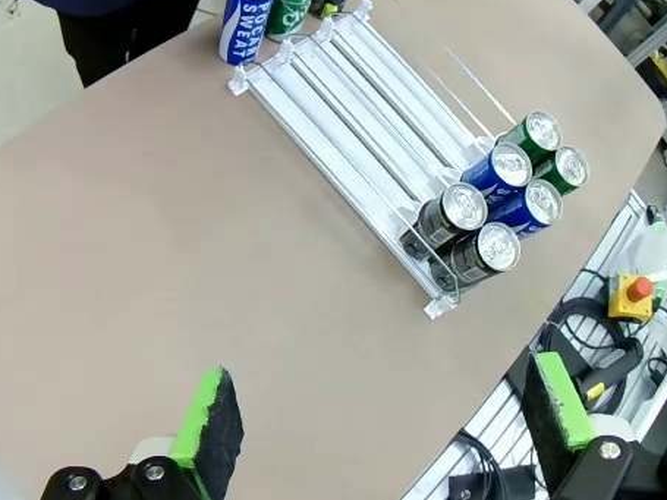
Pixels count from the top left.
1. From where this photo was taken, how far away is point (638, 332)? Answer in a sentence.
It's about 0.870 m away.
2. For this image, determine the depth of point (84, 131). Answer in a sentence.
Its depth is about 0.559 m.
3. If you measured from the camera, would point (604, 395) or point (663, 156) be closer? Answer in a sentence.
Point (604, 395) is closer to the camera.
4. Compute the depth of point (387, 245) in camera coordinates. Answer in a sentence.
That's 0.628 m.
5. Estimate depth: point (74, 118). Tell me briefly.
Somewhere near 0.560 m.
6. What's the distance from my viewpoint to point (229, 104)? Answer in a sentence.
I'd estimate 0.621 m.
